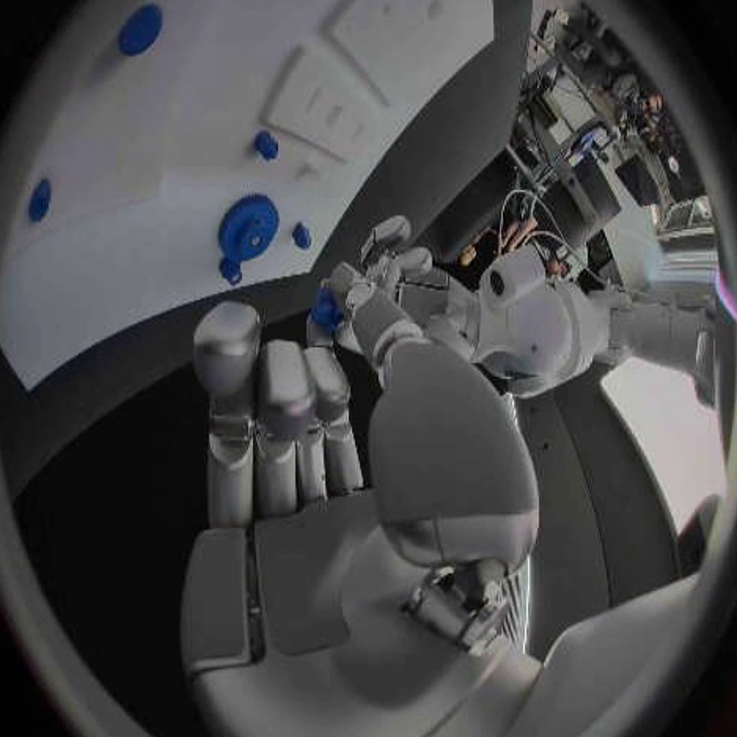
the spot at pixel (319, 217)/the round blue disc located at (247, 228) closer to camera: The round blue disc located at (247, 228)
the spot at pixel (195, 253)/the spot at pixel (241, 264) closer to camera: The spot at pixel (195, 253)
the spot at pixel (277, 208)/the spot at pixel (541, 437) closer to camera: The spot at pixel (277, 208)
the spot at pixel (448, 181)/the spot at pixel (363, 216) closer to camera: The spot at pixel (363, 216)
Euclidean distance the round blue disc located at (247, 228) to the spot at pixel (319, 217): 12 cm
